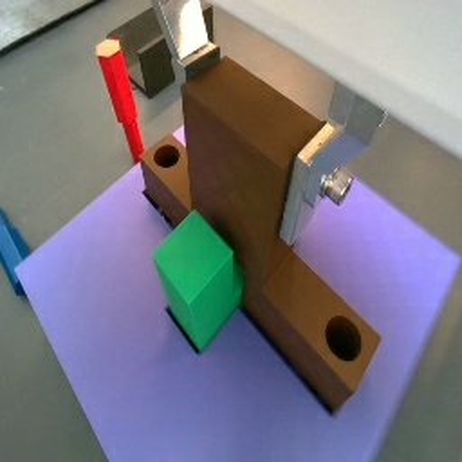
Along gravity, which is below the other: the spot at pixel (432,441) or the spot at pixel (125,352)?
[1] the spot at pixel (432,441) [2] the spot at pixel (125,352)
1
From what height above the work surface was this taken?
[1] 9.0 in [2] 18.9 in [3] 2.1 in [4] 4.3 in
1
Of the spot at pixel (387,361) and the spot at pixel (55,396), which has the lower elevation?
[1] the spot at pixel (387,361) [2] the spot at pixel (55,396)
2
